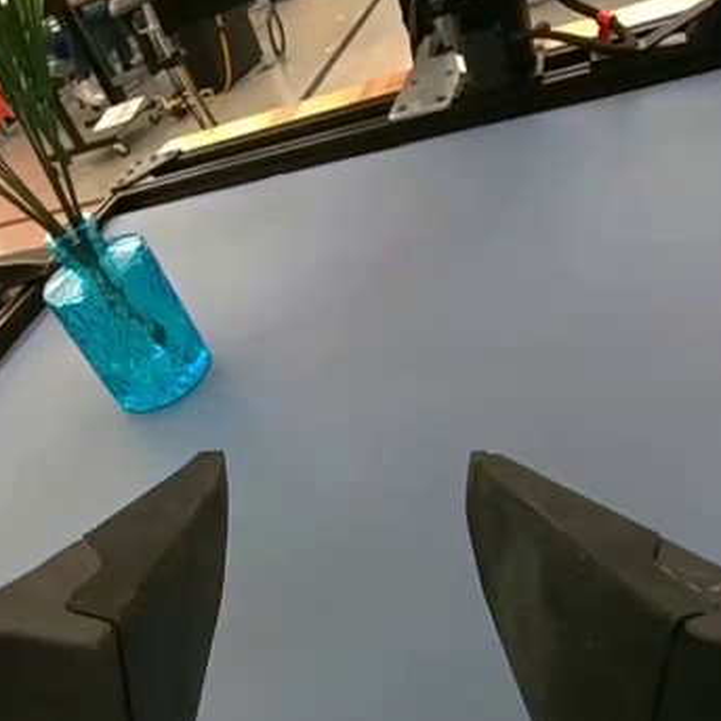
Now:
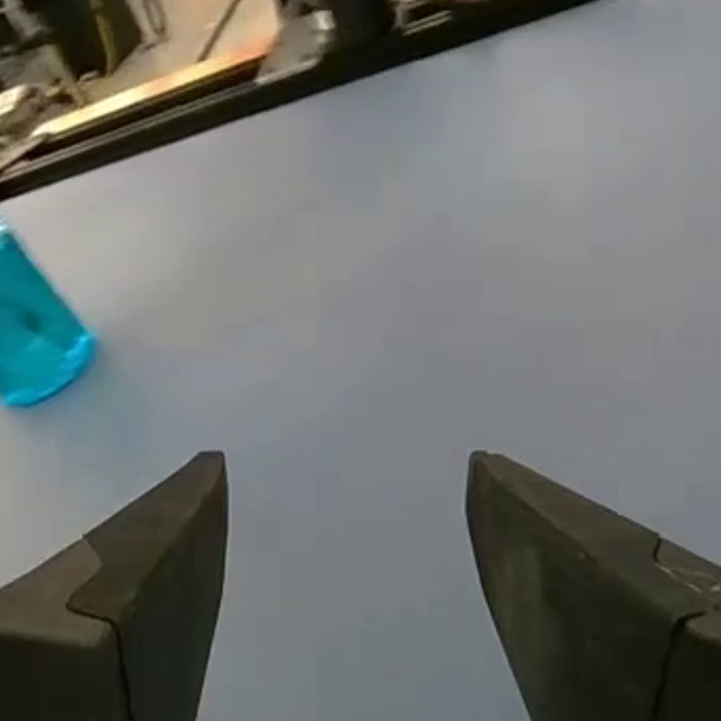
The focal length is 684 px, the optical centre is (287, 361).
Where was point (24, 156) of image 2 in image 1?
[153, 171]
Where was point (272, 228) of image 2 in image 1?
[393, 264]
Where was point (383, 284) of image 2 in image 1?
[506, 334]
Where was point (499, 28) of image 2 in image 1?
[644, 83]
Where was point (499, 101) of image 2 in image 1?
[638, 158]
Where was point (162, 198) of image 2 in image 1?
[285, 224]
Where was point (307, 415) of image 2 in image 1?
[421, 457]
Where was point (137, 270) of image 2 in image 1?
[257, 292]
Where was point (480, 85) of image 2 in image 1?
[619, 138]
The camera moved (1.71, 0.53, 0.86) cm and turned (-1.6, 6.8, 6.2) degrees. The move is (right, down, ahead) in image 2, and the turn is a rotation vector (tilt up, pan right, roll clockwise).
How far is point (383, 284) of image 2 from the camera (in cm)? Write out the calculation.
Same point in image 1: (506, 334)
Lens distortion: small
With the camera's turn undone = (506, 334) rotated by (1.6, -6.8, -6.2) degrees = (415, 297)
Parallax in x = 415 − 383 = 32 px
Pixels from centre = 415 − 287 = 128 px
Depth = (focal length × move right − pixels from centre × move ahead) ÷ parallax = (684 × 1.71 − 128 × 0.86) ÷ 32 = (1169.64 − 110.08) ÷ 32 = 1059.56 ÷ 32 = 33.1 cm
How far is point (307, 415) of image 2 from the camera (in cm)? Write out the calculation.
Same point in image 1: (421, 457)
Lens distortion: small
With the camera's turn undone = (421, 457) rotated by (1.6, -6.8, -6.2) degrees = (346, 426)
Parallax in x = 346 − 307 = 39 px
Pixels from centre = 346 − 287 = 59 px
Depth = (focal length × move right − pixels from centre × move ahead) ÷ parallax = (684 × 1.71 − 59 × 0.86) ÷ 39 = (1169.64 − 50.74) ÷ 39 = 1118.9 ÷ 39 = 28.7 cm
